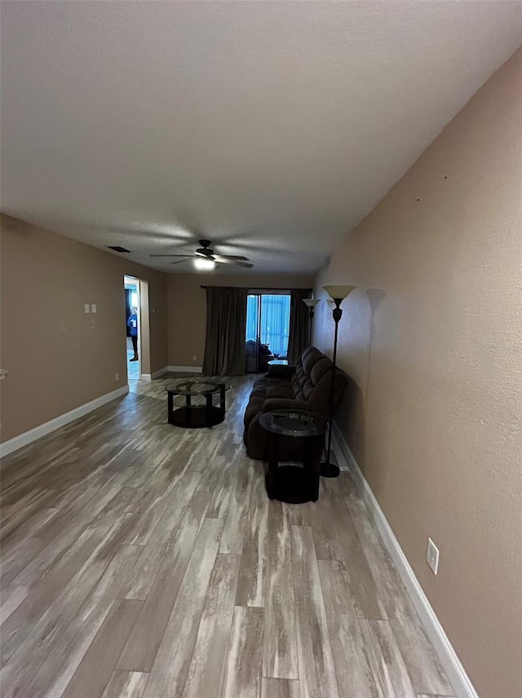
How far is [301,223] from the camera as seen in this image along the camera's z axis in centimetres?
311

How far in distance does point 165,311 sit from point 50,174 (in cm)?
540

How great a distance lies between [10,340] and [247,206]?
106 inches

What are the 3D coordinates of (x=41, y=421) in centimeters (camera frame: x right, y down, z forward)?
(-251, 83, 366)

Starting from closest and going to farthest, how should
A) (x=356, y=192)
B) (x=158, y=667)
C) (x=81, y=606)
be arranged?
(x=158, y=667) < (x=81, y=606) < (x=356, y=192)

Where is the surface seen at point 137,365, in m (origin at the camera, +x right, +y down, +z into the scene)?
(-3.12, 0.42, 8.09)

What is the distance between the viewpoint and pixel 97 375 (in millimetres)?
4820

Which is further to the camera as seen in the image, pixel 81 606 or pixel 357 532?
pixel 357 532

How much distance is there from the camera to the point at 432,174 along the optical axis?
5.29 ft

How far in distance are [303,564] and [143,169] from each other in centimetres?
259

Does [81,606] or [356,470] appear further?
[356,470]

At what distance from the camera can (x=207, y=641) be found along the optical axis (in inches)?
56.4

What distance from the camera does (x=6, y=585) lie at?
1.69 meters

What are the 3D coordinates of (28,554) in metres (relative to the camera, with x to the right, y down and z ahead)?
(-1.38, 1.22, 1.90)

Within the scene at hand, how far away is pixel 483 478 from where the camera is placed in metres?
1.15

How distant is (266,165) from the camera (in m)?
1.92

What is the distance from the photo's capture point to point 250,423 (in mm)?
3186

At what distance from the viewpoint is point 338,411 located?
3.90 m

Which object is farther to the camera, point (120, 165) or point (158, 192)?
point (158, 192)

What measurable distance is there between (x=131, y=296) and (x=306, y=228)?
28.0 ft

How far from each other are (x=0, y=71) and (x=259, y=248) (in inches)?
129

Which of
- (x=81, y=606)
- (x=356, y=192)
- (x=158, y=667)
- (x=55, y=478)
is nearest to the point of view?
(x=158, y=667)

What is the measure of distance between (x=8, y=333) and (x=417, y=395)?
12.1 ft
